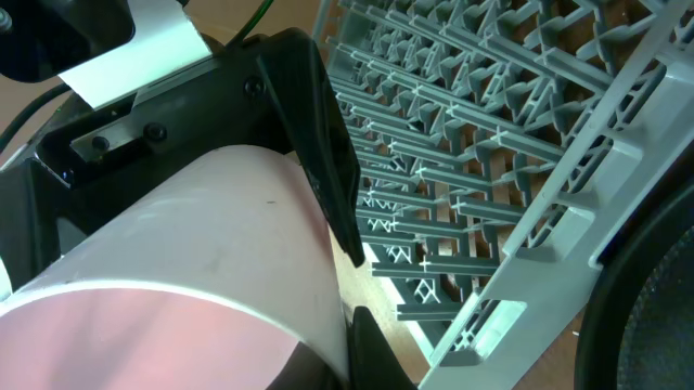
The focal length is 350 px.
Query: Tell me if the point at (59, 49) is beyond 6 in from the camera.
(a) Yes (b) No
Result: (b)
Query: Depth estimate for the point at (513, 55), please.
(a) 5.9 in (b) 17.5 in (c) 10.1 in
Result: (c)
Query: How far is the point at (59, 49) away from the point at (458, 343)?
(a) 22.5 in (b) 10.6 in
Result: (b)
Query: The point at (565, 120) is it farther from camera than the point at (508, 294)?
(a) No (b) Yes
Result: (b)
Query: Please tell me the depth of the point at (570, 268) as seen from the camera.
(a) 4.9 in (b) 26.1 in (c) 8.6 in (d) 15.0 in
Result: (c)
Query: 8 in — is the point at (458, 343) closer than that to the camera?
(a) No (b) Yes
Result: (a)
